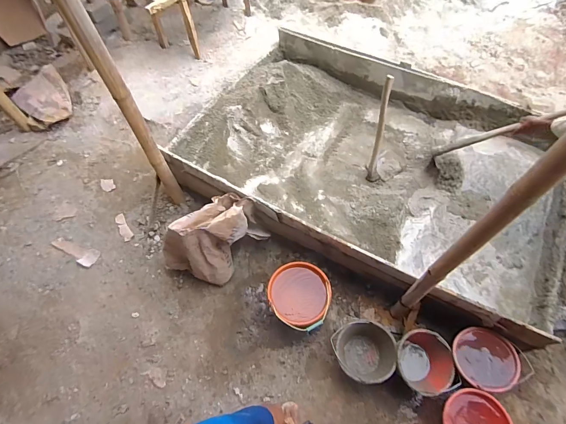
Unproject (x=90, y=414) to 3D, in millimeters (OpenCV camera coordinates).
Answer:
(-825, 871, 1400)

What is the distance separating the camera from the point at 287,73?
2.00 m

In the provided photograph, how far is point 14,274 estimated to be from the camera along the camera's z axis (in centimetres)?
167.4

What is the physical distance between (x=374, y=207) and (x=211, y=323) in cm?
100.5

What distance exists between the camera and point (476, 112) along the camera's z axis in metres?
1.88

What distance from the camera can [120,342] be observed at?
4.978 feet

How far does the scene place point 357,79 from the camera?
6.793ft

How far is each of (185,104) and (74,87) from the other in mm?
818

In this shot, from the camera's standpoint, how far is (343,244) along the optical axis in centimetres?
136.9

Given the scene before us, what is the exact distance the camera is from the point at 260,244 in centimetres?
169.2

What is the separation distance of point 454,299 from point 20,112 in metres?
2.69

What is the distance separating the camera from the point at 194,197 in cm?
181.9

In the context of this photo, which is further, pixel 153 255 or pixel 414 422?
pixel 153 255

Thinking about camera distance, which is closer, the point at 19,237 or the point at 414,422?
the point at 414,422

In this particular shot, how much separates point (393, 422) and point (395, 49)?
2.48 metres

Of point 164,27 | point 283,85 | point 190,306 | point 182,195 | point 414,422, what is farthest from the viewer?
point 164,27

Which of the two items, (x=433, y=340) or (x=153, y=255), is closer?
(x=433, y=340)

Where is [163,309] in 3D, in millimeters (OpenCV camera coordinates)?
(-584, 479, 1588)

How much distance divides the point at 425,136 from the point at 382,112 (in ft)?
2.16

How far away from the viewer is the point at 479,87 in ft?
7.22

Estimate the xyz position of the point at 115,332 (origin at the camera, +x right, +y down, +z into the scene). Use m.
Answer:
(-0.787, 0.570, 1.540)

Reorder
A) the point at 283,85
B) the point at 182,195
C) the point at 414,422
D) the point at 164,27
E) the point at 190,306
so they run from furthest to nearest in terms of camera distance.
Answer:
the point at 164,27 > the point at 283,85 > the point at 182,195 > the point at 190,306 > the point at 414,422

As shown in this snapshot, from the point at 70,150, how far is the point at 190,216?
1.15 metres
